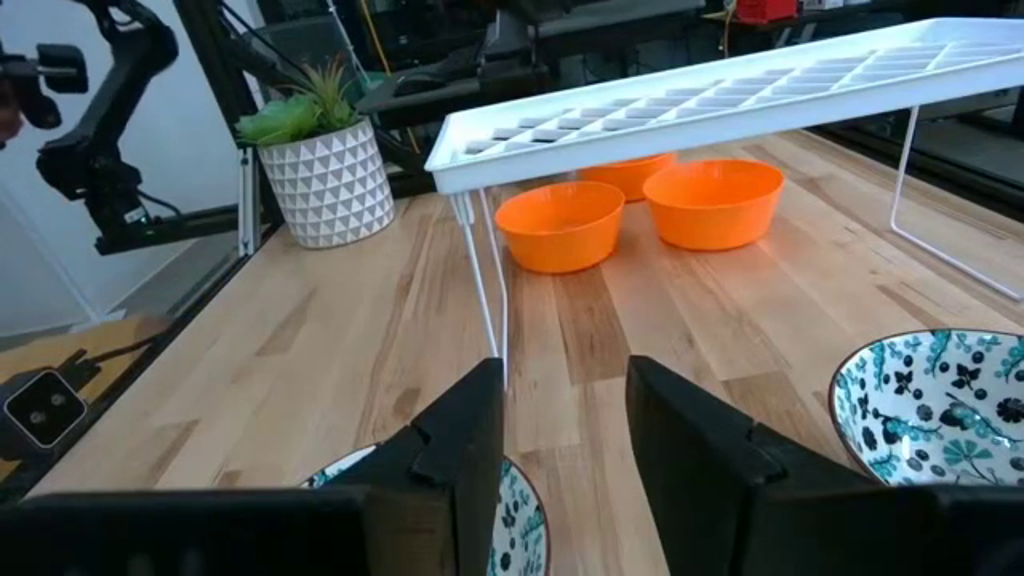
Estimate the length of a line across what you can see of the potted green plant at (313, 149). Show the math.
True span ≈ 17.4 cm
Endpoints: (289, 98), (356, 239)
Span in the image = sqrt((356 - 289)^2 + (239 - 98)^2) = 156 px
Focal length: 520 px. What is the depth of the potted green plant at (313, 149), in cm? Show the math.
Depth = focal length * true span / span in the image = 520 * 17.4 / 156 = 58.0 cm
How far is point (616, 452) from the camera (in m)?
0.278
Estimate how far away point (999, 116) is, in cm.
288.6
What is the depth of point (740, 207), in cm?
41.0
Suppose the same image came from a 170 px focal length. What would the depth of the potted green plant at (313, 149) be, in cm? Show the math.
Depth = focal length * true span / span in the image = 170 * 17.4 / 156 = 19.0 cm
